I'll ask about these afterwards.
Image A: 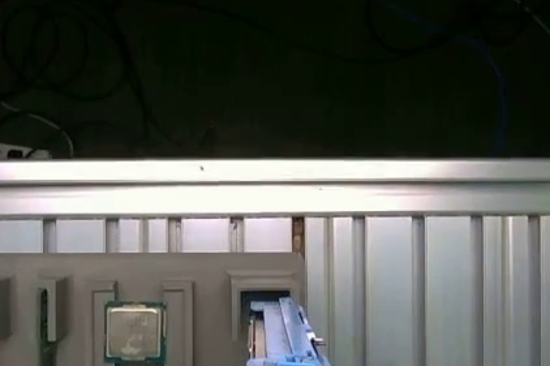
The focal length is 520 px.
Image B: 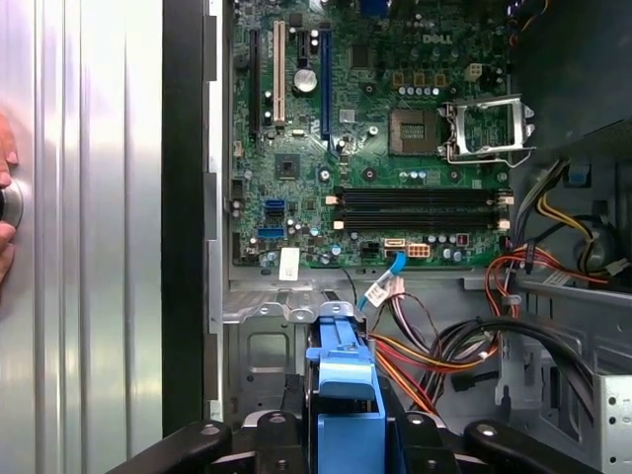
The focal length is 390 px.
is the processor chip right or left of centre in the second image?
right

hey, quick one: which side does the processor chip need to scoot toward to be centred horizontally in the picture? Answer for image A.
right

